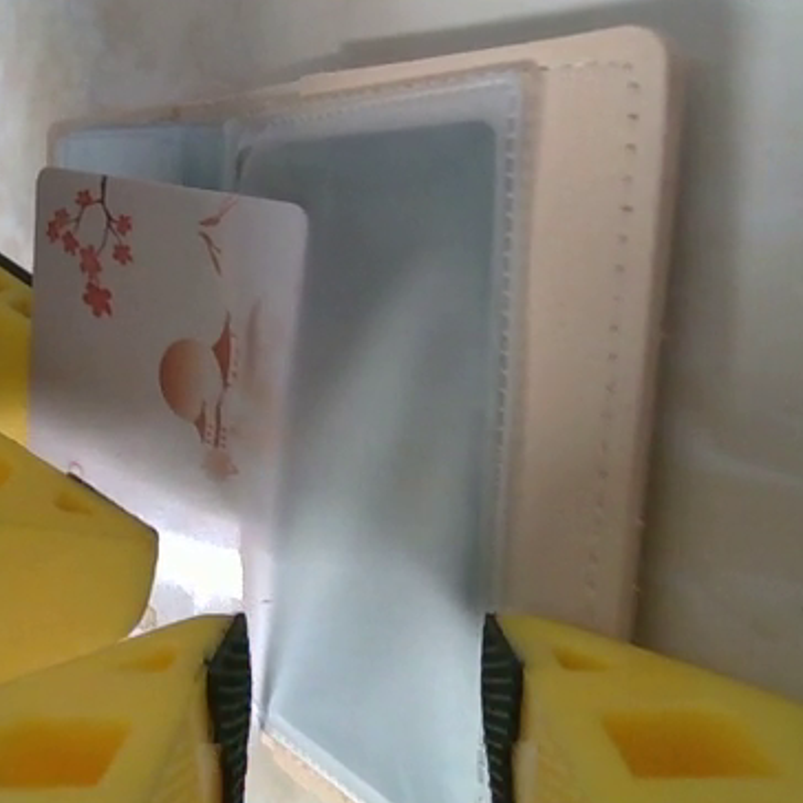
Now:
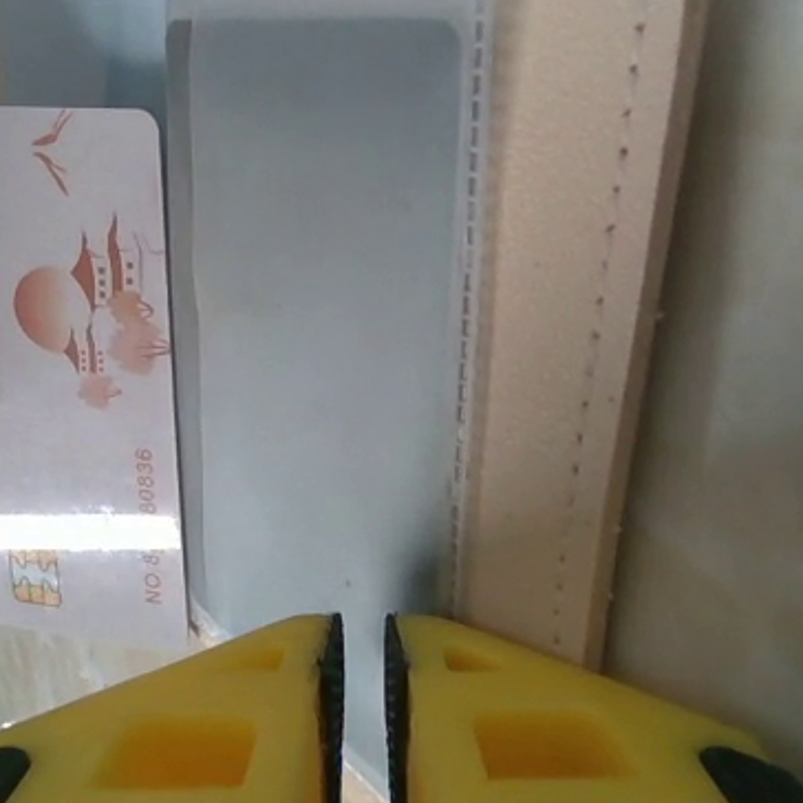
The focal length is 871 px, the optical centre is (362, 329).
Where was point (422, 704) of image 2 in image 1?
on the gripper
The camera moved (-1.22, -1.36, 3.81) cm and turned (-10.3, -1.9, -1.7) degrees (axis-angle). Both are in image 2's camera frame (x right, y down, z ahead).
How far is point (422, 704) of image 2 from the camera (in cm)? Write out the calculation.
Same point in image 1: it moves with the camera, so can't triangulate
Estimated depth ≈ 7.0 cm
